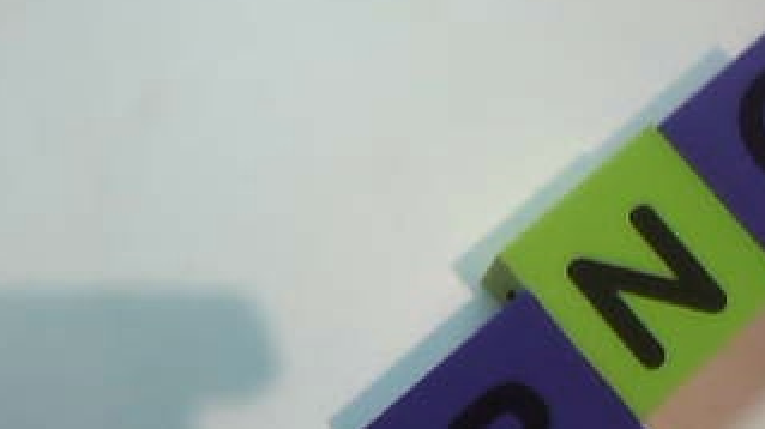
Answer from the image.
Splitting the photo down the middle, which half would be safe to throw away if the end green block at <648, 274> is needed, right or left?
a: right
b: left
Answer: b
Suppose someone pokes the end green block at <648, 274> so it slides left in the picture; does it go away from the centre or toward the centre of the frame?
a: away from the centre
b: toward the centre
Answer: b
